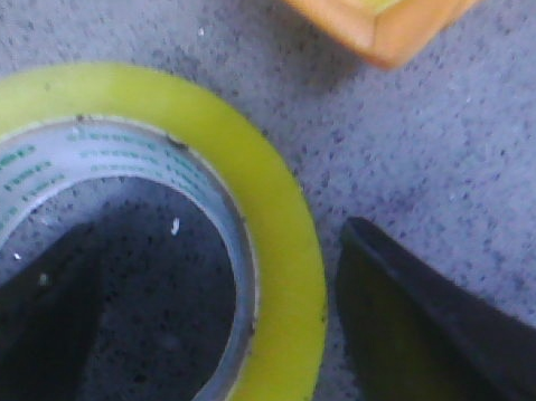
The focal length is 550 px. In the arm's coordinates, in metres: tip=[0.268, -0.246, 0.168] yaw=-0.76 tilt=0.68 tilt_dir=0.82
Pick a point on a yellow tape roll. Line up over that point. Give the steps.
Yellow tape roll: pixel (274, 385)
Spot straight below the gripper: (210, 293)
Error right in the image ~ 0.012 m
Error up in the image ~ -0.019 m
Image right, in the arm's axes = (cos(yaw), sin(yaw)) = (cos(-0.76), sin(-0.76)) = (0.725, -0.689)
Image up, in the arm's axes = (-sin(yaw), cos(yaw)) = (0.689, 0.725)
Move = error right * image right + error up * image up = 0.012 * (0.725, -0.689) + (-0.019) * (0.689, 0.725) = (-0.004, -0.022) m
New position = tip + move = (0.268, -0.246) + (-0.004, -0.022) = (0.264, -0.268) m
Distance to move = sqrt((-0.004)**2 + (-0.022)**2) = 0.022 m
Lined up to begin with (within 0.02 m)? 0.022 >= 0.02, so no
